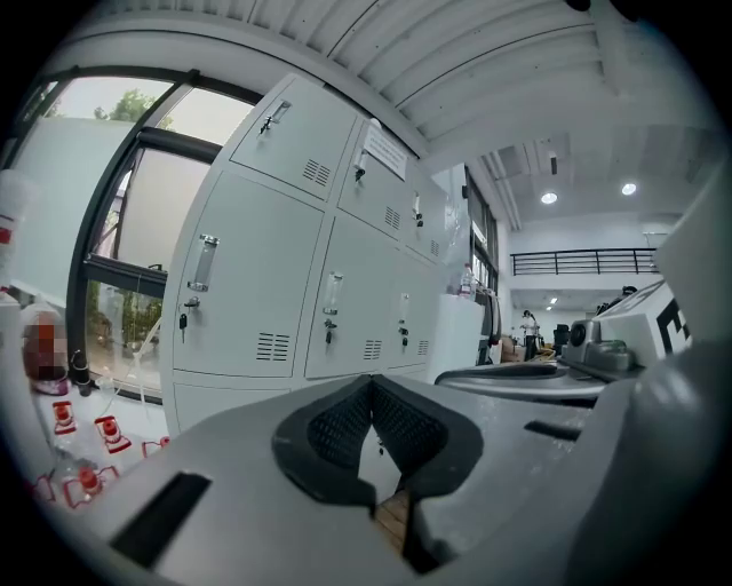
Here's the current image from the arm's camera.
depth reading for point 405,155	0.632 meters.
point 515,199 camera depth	3.897 meters.
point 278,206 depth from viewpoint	0.344 meters.
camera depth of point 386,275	0.553 meters.
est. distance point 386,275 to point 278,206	0.363 meters.
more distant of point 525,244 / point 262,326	Point 525,244.
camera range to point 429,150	1.377 meters.
